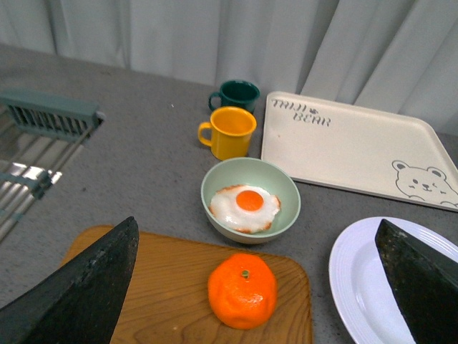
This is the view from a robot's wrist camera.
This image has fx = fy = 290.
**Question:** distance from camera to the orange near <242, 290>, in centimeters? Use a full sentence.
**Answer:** The distance between the lens and the orange near <242, 290> is 27.9 centimeters.

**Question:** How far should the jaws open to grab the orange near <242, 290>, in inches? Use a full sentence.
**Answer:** To fit around the orange near <242, 290>, the fingers should spread 2.8 inches.

